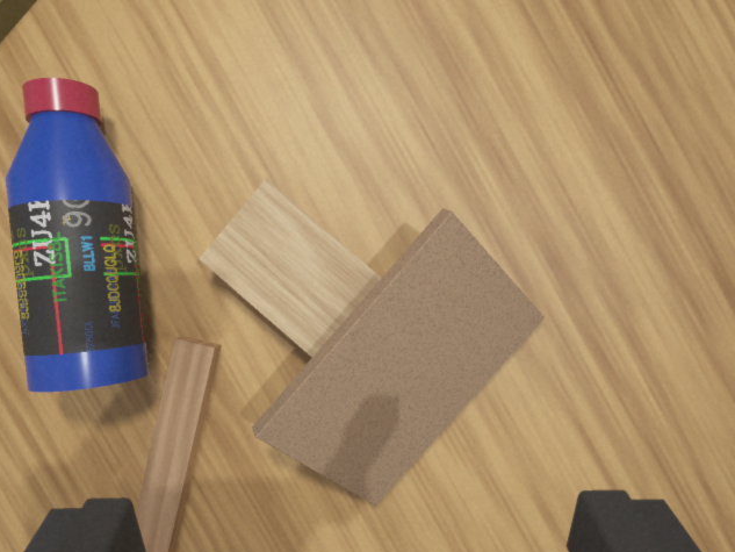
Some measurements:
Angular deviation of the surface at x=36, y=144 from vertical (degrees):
64
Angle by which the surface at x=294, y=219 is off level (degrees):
0
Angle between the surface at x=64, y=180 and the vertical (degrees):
67
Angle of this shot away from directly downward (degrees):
2
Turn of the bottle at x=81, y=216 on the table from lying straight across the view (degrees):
86
